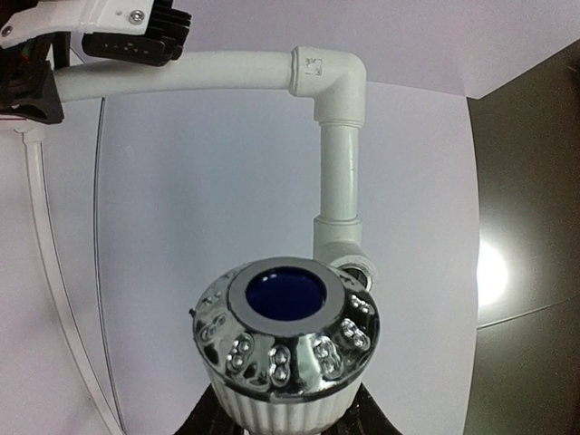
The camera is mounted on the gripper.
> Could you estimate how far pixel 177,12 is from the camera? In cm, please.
13
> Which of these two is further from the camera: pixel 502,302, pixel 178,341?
pixel 502,302
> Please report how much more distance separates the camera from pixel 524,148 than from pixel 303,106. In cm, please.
13
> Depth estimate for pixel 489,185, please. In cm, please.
76
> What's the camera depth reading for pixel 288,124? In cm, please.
66
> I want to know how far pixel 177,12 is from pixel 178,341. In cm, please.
63
